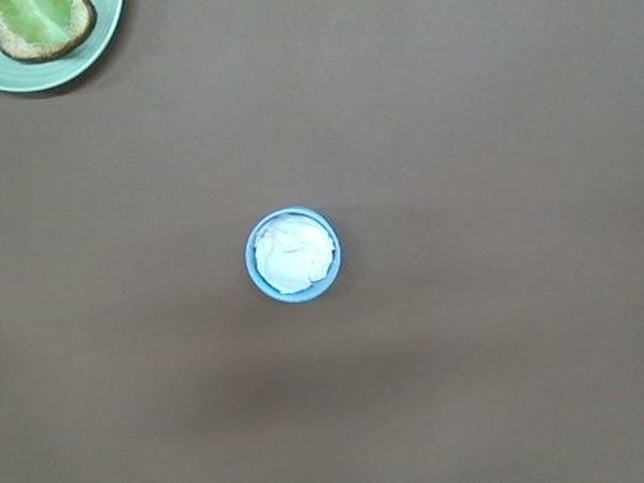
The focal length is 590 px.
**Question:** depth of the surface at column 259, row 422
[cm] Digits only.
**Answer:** 62.2

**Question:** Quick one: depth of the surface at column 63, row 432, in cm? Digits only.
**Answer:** 62.4

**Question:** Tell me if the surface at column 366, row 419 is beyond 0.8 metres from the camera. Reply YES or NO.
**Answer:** NO

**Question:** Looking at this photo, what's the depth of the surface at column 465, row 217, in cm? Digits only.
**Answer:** 58.7

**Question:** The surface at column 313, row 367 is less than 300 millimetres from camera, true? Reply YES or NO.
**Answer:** NO

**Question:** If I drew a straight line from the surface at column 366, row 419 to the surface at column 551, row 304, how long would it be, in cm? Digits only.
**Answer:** 23.2

